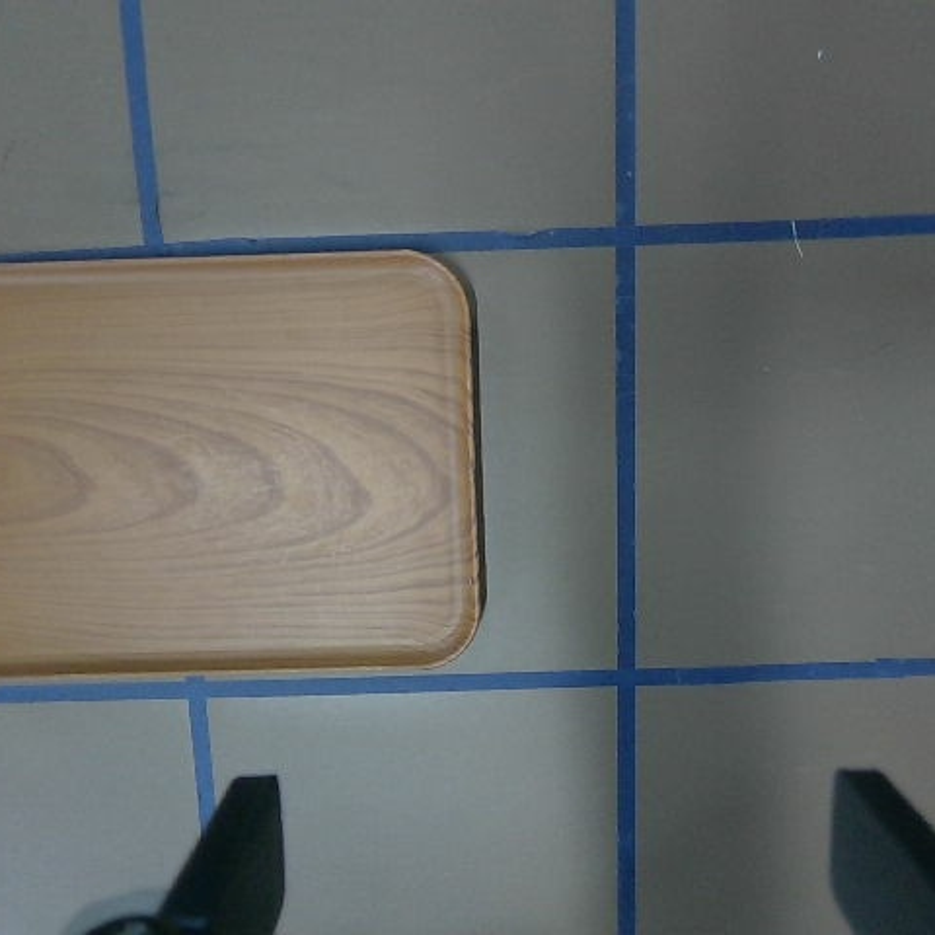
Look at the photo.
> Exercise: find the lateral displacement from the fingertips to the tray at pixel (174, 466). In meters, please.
0.177 left
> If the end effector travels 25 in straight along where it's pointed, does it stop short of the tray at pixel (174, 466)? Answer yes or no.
No
